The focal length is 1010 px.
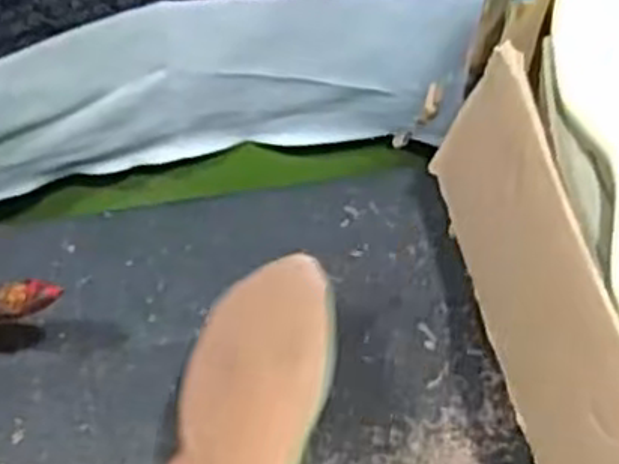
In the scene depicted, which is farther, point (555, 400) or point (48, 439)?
point (48, 439)

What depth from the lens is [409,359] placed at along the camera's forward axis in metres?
0.674

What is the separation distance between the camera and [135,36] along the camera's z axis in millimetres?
854

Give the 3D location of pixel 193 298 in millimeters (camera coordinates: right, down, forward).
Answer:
(-76, 43, 653)

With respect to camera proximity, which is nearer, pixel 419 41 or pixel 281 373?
pixel 281 373

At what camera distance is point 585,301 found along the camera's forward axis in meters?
0.500

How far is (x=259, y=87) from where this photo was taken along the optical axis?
0.944m

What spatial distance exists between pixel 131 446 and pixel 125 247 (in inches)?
5.16

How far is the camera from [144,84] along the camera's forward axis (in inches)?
36.47

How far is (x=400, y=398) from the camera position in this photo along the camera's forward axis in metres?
0.670

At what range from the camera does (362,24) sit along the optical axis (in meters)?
0.863

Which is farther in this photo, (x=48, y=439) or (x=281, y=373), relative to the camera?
(x=48, y=439)

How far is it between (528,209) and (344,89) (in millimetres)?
427

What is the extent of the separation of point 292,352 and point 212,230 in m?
0.184

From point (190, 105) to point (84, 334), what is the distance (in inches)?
15.02

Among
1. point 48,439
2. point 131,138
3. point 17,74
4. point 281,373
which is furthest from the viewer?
point 131,138

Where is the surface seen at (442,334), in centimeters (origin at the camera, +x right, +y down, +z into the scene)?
(8.8, 6.8, 67.4)

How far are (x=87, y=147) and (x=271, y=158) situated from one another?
0.621 feet

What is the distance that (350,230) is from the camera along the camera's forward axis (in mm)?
690

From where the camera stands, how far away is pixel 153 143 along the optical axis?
999mm

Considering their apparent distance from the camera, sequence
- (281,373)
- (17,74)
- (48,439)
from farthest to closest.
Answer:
1. (17,74)
2. (48,439)
3. (281,373)

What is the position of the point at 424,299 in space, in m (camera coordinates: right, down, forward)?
(0.076, 0.045, 0.677)

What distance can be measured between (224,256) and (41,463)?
17.7 centimetres
